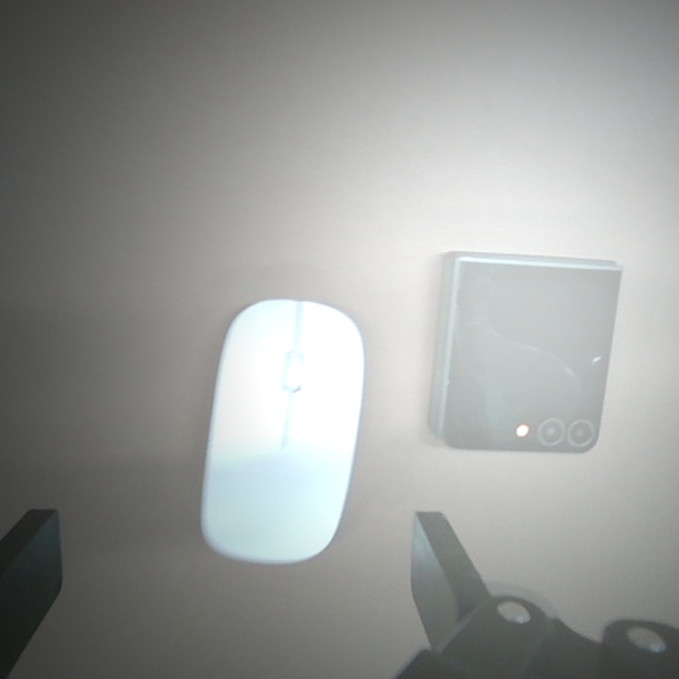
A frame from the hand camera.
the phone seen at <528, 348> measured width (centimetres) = 7.3
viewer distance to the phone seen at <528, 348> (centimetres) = 24.7
